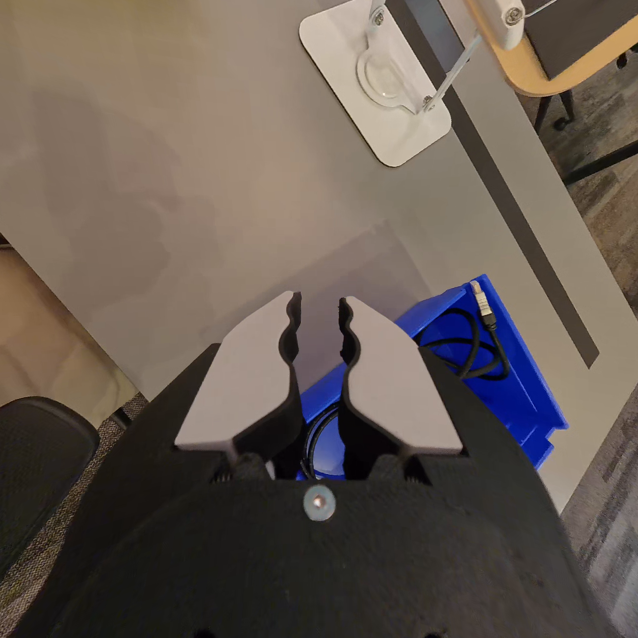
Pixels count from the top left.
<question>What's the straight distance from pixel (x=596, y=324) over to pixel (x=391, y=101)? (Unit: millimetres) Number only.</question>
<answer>548</answer>
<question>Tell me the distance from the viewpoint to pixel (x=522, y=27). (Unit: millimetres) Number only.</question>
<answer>231</answer>
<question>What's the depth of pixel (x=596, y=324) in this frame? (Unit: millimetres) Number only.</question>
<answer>510</answer>
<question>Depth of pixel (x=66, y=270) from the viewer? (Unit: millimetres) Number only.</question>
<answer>258</answer>
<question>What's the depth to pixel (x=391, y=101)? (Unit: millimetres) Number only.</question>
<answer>389</answer>
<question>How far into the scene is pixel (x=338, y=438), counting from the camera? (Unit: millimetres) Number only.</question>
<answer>329</answer>
